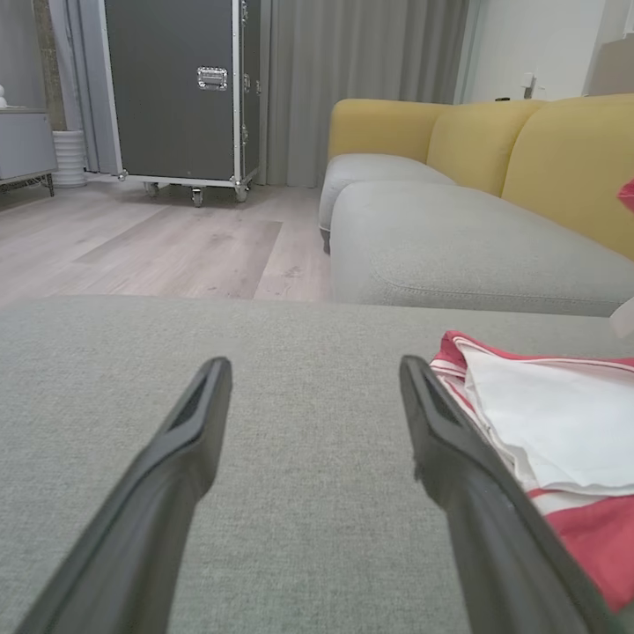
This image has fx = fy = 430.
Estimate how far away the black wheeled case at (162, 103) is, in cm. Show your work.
Real size ~ 73.0 cm
Edges: (114, 103), (246, 103)
Size in pixels = 246 - 114 = 132 px
Depth = focal length * real size / size in pixels = 430 * 73.0 / 132 = 237.8 cm
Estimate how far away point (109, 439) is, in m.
0.248
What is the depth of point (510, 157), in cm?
154.7
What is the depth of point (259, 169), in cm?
328.6
